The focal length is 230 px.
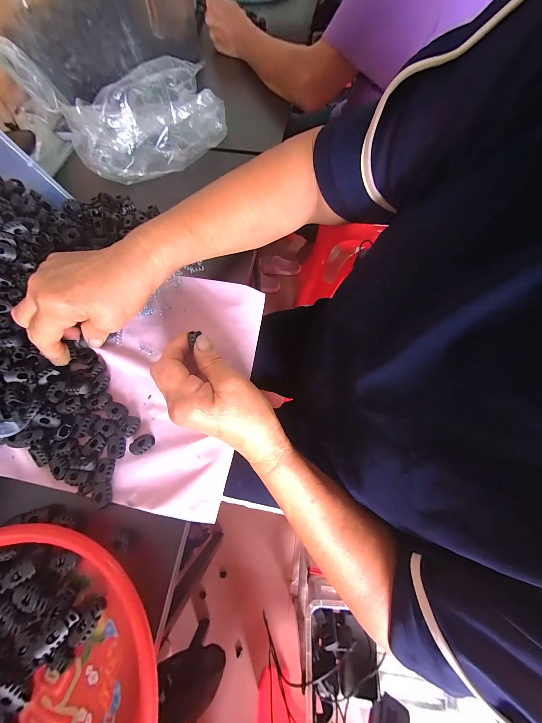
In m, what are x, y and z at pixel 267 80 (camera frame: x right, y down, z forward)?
(-0.007, -0.526, 0.439)

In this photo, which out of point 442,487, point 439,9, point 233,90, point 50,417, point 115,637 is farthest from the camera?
point 233,90

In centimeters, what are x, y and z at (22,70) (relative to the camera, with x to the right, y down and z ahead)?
(-37.8, -44.3, 35.7)

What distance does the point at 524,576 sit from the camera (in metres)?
0.123

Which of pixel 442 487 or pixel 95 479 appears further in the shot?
pixel 95 479

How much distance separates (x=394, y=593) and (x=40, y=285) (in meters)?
0.398

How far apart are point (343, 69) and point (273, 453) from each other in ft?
1.941

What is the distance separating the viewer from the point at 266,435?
202 millimetres

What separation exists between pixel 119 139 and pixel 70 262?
271 mm

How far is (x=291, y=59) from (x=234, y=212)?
38.2 centimetres

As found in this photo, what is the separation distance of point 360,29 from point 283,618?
4.451 feet

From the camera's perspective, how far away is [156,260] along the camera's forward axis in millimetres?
218

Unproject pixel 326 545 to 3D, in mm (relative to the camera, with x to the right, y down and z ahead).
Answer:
(51, 168, 214)

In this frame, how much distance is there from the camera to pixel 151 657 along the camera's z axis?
166 millimetres

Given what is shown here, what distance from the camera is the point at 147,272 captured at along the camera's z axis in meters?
0.218

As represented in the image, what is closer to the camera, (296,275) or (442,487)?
(442,487)

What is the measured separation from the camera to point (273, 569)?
0.810 m

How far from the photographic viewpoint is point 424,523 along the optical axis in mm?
173

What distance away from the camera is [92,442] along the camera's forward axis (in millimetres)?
234

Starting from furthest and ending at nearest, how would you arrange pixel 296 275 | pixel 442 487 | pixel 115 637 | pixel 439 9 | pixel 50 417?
pixel 296 275 > pixel 439 9 > pixel 50 417 > pixel 115 637 > pixel 442 487

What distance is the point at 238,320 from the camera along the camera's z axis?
28.9 cm

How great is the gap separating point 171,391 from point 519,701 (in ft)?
0.907
